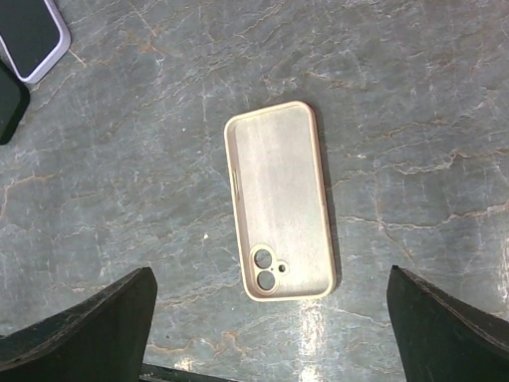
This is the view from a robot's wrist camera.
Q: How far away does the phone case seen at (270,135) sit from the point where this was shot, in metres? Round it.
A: 0.35 metres
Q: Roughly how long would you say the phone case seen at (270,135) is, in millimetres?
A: 154 millimetres
